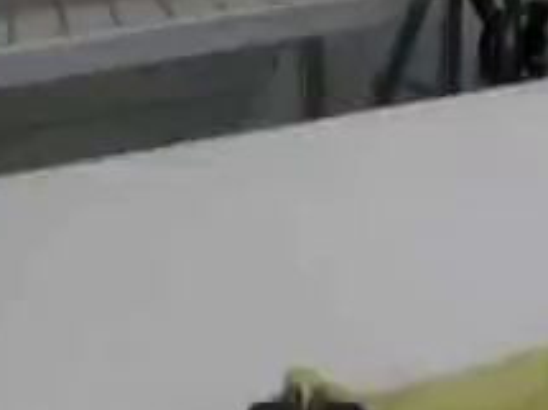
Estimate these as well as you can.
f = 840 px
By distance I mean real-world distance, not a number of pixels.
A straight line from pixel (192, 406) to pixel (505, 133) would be 0.25 meters long.
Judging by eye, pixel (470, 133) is 0.45 meters from the camera.
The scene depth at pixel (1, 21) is 0.95 meters.
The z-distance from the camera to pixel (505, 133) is 0.44 meters.
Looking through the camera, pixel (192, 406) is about 0.28 meters away.
